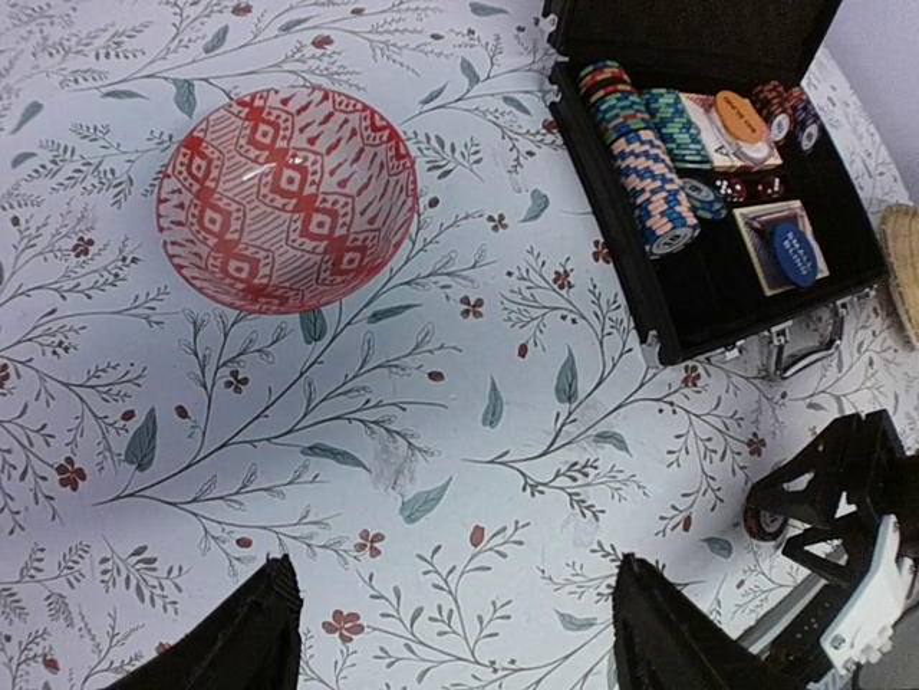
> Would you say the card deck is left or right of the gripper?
Right.
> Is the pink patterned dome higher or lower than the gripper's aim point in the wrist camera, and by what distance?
0.049 meters up.
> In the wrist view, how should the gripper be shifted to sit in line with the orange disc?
0.217 meters to the right, 0.112 meters up.
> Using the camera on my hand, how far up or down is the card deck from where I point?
0.092 meters up.
